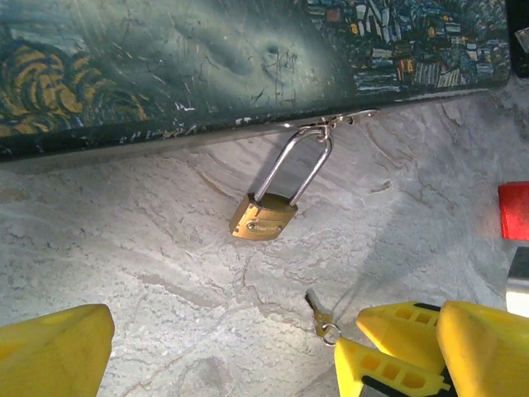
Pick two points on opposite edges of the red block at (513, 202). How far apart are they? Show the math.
Real size ≈ 6.3 cm
Endpoints: (513, 182), (513, 239)
Size in pixels = 239 − 182 = 57 px
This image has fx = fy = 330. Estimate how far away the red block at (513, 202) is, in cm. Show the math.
Depth = focal length × real size ÷ size in pixels = 330 × 6.3 ÷ 57 = 36.5 cm
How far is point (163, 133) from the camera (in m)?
0.078
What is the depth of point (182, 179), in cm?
16.7
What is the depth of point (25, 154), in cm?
6.4
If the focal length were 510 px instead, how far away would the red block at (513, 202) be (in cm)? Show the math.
Depth = focal length × real size ÷ size in pixels = 510 × 6.3 ÷ 57 = 56.4 cm
